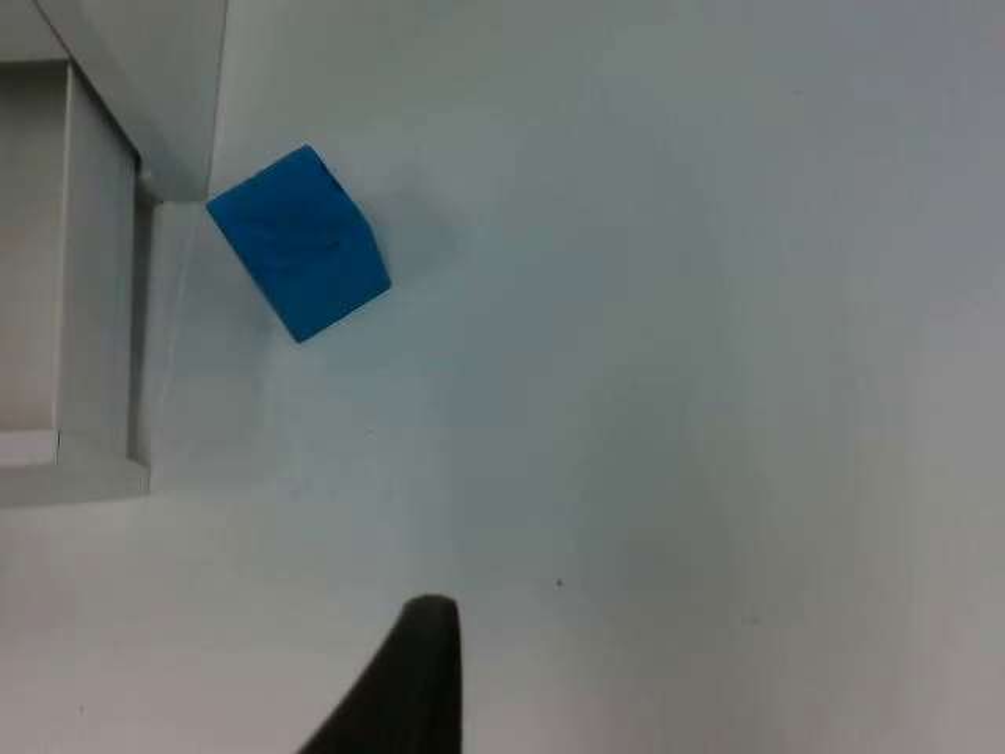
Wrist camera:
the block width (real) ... 50 millimeters
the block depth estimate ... 377 millimeters
